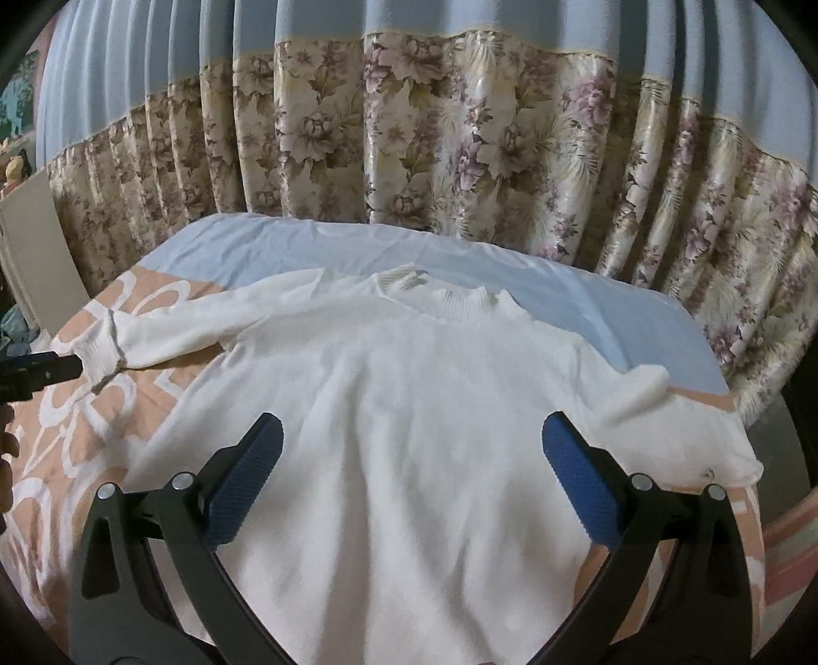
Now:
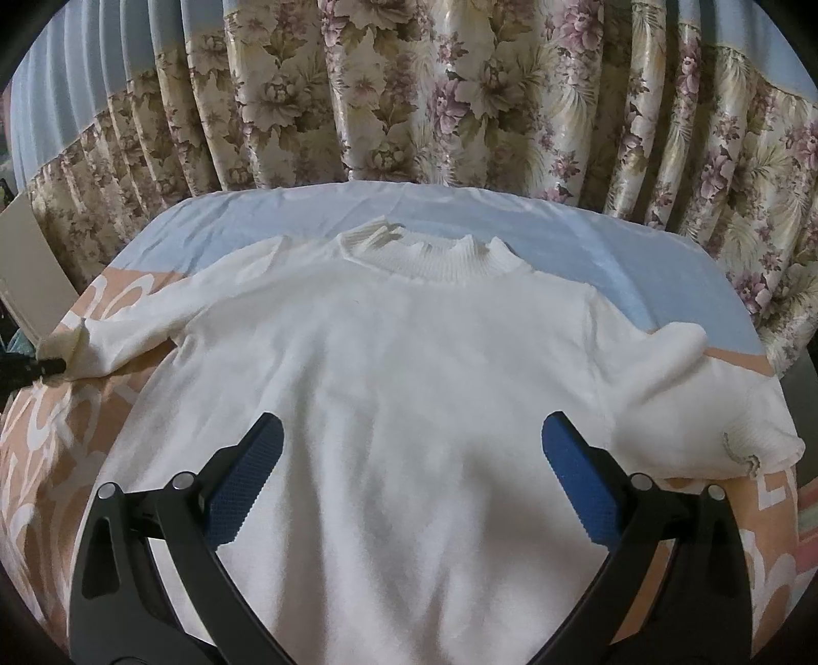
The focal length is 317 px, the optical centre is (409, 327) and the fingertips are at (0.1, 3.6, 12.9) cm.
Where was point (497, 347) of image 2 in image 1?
[504, 375]
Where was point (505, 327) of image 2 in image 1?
[510, 361]
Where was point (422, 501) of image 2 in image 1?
[448, 486]
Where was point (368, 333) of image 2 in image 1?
[404, 357]
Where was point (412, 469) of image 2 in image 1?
[441, 462]
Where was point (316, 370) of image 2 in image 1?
[363, 382]
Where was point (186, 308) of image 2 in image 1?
[240, 318]
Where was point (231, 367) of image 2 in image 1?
[283, 374]
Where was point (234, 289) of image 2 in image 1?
[284, 309]
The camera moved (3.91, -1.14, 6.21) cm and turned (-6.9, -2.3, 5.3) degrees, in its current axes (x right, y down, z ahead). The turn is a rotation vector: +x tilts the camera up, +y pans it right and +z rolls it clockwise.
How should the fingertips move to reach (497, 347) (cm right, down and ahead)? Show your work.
Same point in image 1: (504, 375)
Lens distortion: too large to triangulate
Depth by eye ≈ 22.1 cm
Right of the camera ≈ 6.3 cm
Down from the camera ≈ 1.4 cm
Offset = (right, down, depth) - fingertips = (6.3, 1.4, 22.1) - (0.1, 3.6, 12.9) = (6.2, -2.2, 9.2) cm
Between the fingers? no
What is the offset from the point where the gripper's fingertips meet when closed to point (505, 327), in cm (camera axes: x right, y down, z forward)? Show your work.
Same point in image 1: (510, 361)
Lens distortion: too large to triangulate
Depth by eye ≈ 23.3 cm
Right of the camera ≈ 7.3 cm
Down from the camera ≈ 0.0 cm
Offset = (right, down, depth) - fingertips = (7.3, 0.0, 23.3) - (0.1, 3.6, 12.9) = (7.2, -3.6, 10.4) cm
Between the fingers? no
